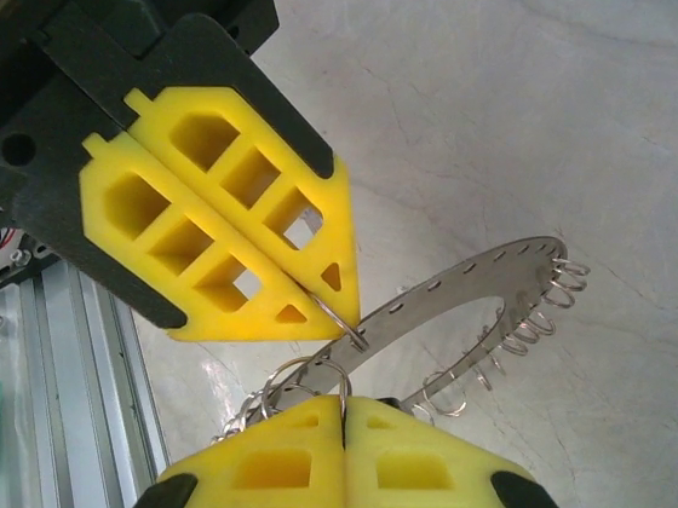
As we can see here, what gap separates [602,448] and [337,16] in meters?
0.362

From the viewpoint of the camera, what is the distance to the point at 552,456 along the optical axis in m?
0.221

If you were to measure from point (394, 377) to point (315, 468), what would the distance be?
0.195 metres

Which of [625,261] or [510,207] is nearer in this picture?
[625,261]

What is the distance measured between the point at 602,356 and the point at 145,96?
0.235 metres

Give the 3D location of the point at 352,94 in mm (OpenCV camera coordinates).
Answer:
(10, -119, 352)

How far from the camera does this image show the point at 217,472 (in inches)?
2.57

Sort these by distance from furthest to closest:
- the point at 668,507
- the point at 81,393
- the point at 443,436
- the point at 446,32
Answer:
the point at 446,32 → the point at 81,393 → the point at 668,507 → the point at 443,436

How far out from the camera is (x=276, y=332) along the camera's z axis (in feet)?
0.332

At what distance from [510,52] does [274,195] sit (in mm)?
301

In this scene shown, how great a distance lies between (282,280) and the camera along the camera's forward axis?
0.323 feet

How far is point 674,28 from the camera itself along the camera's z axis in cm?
30.5

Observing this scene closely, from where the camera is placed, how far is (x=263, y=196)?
0.094 m

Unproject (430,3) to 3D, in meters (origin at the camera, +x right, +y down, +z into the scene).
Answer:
(0.073, -0.201, 0.374)

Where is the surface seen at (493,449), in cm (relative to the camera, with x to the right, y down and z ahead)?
(7.4, 9.3, 22.9)

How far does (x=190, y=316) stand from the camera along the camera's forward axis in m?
0.095

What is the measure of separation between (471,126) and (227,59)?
0.836 ft

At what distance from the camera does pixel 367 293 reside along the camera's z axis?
28.1cm

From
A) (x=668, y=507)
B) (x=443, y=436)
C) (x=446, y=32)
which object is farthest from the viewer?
(x=446, y=32)

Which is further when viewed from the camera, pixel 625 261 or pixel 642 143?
pixel 642 143

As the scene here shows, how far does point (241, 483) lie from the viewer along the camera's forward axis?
0.068m

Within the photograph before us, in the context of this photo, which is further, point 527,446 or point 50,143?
point 527,446

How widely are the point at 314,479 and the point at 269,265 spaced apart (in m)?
0.045
